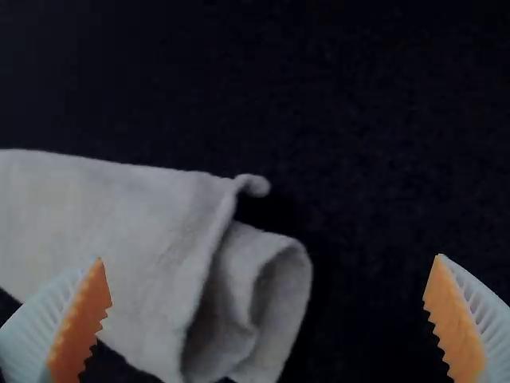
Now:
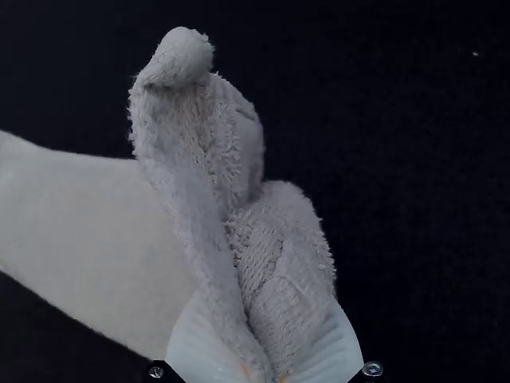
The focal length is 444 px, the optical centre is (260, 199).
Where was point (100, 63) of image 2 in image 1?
[18, 74]
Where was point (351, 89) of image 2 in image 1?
[175, 27]
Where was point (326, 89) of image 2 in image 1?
[158, 34]
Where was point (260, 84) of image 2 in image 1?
[115, 48]
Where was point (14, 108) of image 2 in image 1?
out of view
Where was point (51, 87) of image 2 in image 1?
out of view
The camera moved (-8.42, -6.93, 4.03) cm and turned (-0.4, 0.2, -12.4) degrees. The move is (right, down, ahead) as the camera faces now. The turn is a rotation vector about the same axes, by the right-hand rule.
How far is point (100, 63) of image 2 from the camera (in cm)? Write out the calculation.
Match in image 1: (18, 74)
Lens distortion: too large to triangulate
Depth by eye ≈ 33.0 cm
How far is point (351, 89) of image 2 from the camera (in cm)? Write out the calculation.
Match in image 1: (175, 27)
Lens distortion: too large to triangulate
Depth by eye ≈ 24.0 cm
